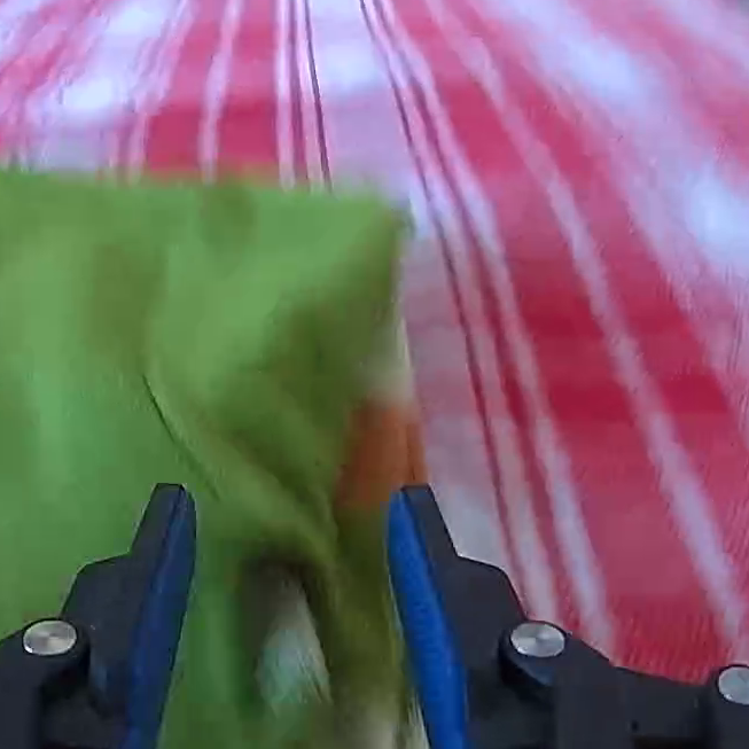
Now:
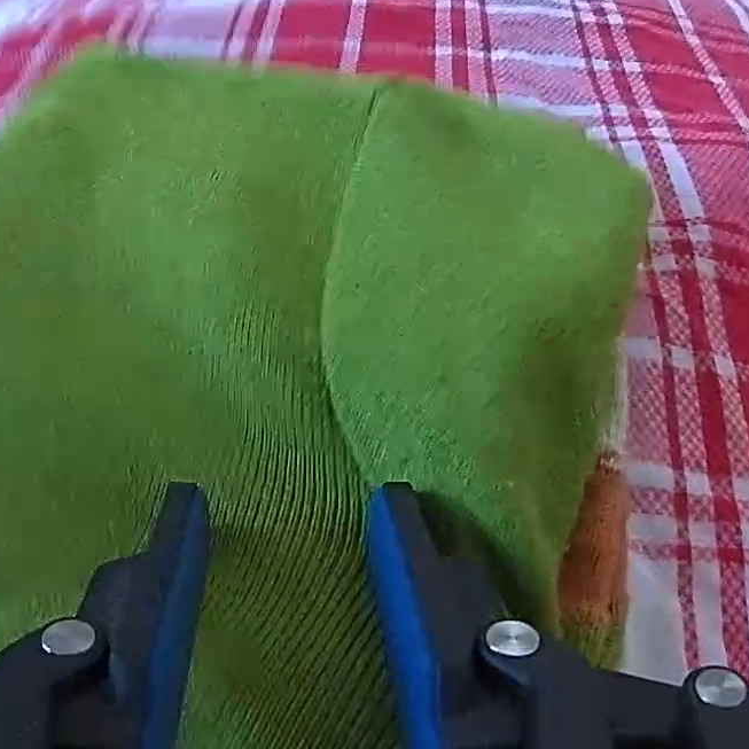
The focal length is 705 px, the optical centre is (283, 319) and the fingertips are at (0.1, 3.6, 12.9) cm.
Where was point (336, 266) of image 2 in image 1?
[202, 341]
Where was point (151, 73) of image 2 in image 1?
[44, 182]
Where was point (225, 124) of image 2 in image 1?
[111, 225]
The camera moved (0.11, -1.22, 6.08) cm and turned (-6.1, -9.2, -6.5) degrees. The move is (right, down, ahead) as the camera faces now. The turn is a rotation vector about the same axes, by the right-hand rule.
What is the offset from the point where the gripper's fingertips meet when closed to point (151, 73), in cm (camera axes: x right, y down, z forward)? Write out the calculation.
In image 1: (44, 182)
Lens distortion: too large to triangulate
Estimated depth ≈ 23.2 cm
Right of the camera ≈ -4.6 cm
Down from the camera ≈ -8.5 cm
From the fingertips = (right, down, depth) - fingertips = (-4.6, -8.5, 23.2) - (0.1, 3.6, 12.9) = (-4.7, -12.1, 10.3) cm
Would the fingertips close on that exact spot? no
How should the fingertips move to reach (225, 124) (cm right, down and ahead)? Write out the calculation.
In image 1: (111, 225)
Lens distortion: too large to triangulate
Estimated depth ≈ 20.1 cm
Right of the camera = (x - centre x) × depth / focal length = (225 - 283) × 20.1 / 705 = -1.7 cm
Down from the camera = (y - centre y) × depth / focal length = (124 - 319) × 20.1 / 705 = -5.6 cm
From the fingertips = (right, down, depth) - fingertips = (-1.7, -5.6, 20.1) - (0.1, 3.6, 12.9) = (-1.8, -9.2, 7.2) cm
Would the fingertips close on that exact spot? no
